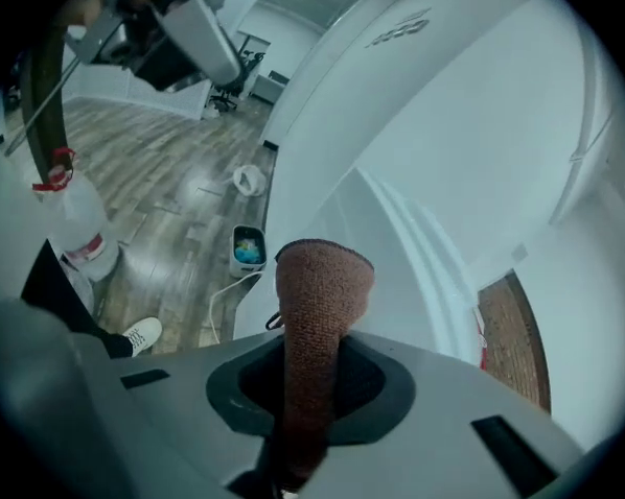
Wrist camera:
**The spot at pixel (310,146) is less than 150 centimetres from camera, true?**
Yes.

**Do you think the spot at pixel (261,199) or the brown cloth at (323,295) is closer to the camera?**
brown cloth at (323,295)

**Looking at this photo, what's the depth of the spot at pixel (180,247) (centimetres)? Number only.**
71.4

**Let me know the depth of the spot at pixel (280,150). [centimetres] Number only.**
160.9

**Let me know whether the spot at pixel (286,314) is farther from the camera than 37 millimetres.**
Yes.

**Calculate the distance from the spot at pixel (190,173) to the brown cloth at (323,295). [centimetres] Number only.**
145.7

